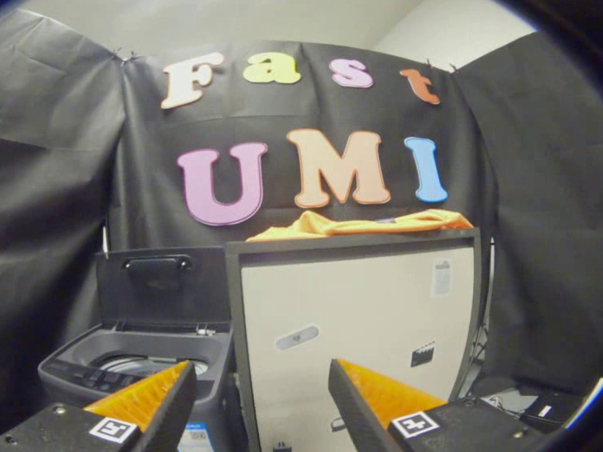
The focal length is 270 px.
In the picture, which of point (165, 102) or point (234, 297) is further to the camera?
point (165, 102)

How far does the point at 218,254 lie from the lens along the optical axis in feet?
1.86

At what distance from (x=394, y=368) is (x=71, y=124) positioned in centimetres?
100.1

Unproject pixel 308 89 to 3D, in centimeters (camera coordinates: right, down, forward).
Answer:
(4.5, -59.9, 89.2)

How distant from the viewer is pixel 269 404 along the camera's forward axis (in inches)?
10.28

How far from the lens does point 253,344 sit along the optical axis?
0.881ft

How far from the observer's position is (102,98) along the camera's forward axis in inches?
24.58

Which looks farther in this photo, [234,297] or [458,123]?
[458,123]

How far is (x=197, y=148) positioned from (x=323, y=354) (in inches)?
31.57

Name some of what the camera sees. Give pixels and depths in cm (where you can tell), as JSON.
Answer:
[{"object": "orange garment", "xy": [363, 224], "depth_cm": 32.8}, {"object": "grey top-loading washing machine", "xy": [131, 373]}, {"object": "tall beige cabinet", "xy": [359, 317], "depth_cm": 30.1}]

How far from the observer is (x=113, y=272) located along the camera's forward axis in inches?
20.09

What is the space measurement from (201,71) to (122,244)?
0.79 metres

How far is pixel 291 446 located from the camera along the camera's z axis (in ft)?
0.84

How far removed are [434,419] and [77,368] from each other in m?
0.52

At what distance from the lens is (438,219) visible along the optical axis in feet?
1.10

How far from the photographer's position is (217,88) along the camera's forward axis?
0.83 m

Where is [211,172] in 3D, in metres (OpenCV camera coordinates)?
(-0.286, -0.206, 0.816)

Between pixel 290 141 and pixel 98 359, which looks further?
pixel 290 141
